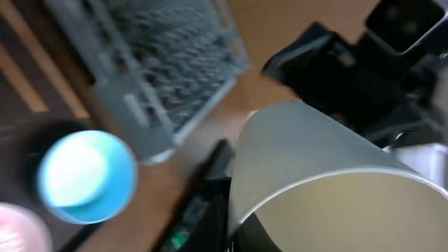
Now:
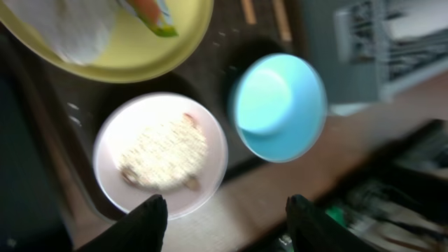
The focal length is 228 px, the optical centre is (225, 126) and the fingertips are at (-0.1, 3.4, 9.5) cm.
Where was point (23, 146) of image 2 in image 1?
out of view
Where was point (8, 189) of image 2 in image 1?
out of view
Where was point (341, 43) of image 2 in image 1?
[137, 116]
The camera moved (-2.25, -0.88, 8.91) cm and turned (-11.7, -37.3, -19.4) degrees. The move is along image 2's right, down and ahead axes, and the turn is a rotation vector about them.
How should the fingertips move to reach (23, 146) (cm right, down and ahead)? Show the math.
Match in image 1: out of view, so can't triangulate
Depth ≈ 20.0 cm
Right of the camera ≈ -18.0 cm
Down from the camera ≈ 1.8 cm
Offset = (right, down, depth) - fingertips = (-18.0, 1.8, 20.0) - (-0.1, 3.4, 9.5) = (-17.9, -1.6, 10.5) cm
Between the fingers? no
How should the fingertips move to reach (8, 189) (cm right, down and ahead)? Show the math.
Match in image 1: out of view, so can't triangulate
Depth ≈ 20.0 cm
Right of the camera ≈ -19.3 cm
Down from the camera ≈ 5.6 cm
Offset = (right, down, depth) - fingertips = (-19.3, 5.6, 20.0) - (-0.1, 3.4, 9.5) = (-19.2, 2.2, 10.5) cm
Between the fingers? no
